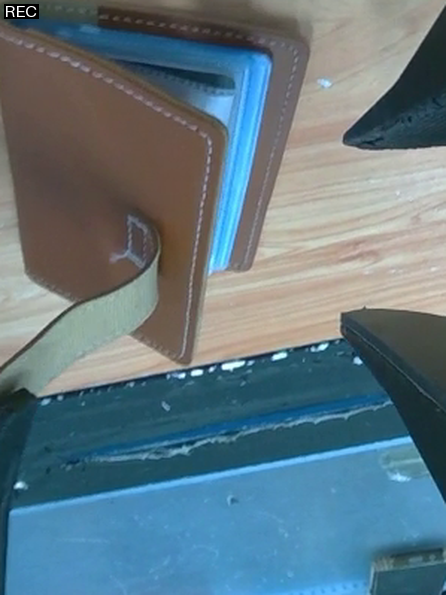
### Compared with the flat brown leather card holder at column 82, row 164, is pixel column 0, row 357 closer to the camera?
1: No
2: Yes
1

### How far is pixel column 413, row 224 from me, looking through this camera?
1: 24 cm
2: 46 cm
1

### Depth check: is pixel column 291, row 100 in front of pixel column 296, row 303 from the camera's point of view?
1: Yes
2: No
1

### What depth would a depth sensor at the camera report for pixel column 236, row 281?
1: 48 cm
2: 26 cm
2

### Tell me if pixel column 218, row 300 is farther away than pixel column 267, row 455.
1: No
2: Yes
1

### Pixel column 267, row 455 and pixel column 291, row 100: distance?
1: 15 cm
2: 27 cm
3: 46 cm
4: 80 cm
2

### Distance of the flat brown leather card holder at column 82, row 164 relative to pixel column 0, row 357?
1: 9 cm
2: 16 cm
2

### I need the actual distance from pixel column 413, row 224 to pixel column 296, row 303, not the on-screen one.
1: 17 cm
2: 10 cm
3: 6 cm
3

